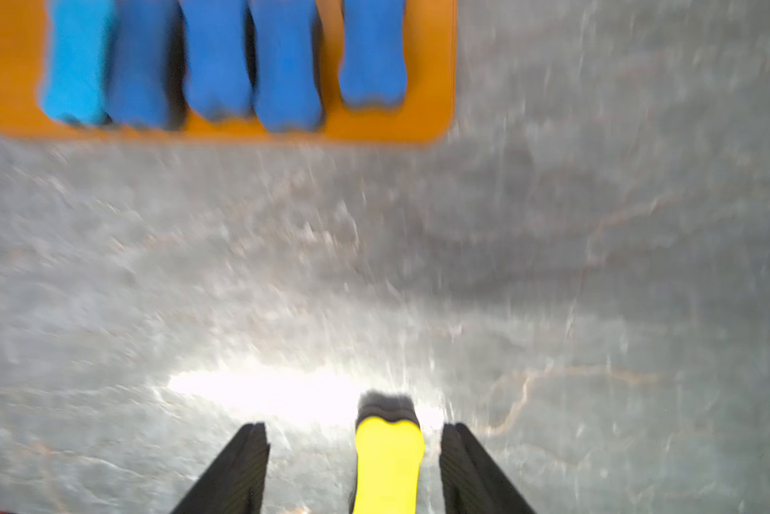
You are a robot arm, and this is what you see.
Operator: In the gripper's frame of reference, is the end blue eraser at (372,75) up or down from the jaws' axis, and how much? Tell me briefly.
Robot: It's 8.7 centimeters up in the gripper's frame.
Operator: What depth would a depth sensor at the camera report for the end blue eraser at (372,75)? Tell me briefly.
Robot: 18.1 centimeters or so.
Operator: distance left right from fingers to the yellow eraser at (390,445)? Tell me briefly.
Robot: Should be 2.2 centimeters to the right.
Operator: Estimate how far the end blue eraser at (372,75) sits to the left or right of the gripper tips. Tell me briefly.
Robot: It's 1.1 centimeters to the right.
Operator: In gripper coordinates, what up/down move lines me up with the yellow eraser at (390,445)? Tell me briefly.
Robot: You'd move 8.8 centimeters down.
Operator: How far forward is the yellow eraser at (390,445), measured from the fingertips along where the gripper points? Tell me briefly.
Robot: Around 6.4 centimeters to go.
